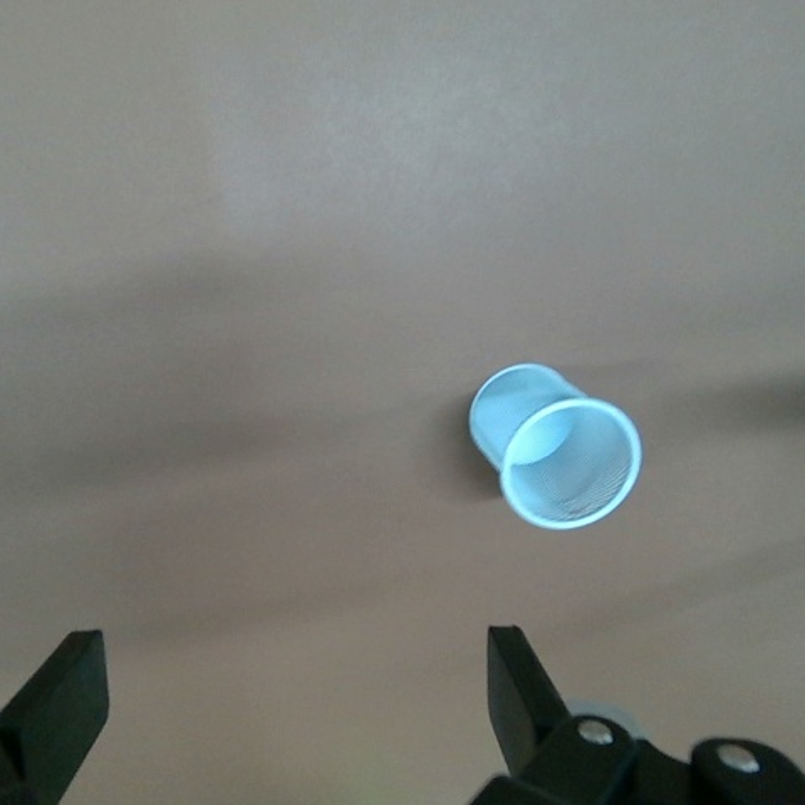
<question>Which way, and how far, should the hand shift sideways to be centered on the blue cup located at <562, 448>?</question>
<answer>right 18.4 cm</answer>
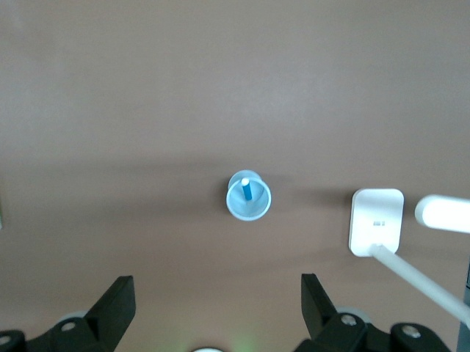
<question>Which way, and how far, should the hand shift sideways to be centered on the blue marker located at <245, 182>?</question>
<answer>right 3.2 cm</answer>
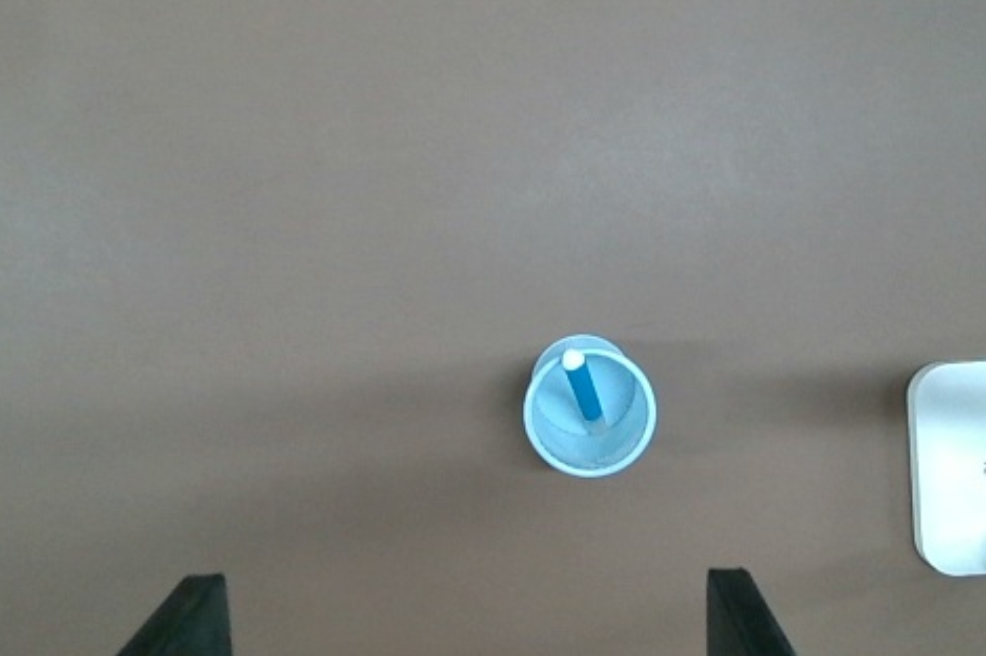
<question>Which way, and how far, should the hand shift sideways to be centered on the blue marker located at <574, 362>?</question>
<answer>right 5.0 cm</answer>
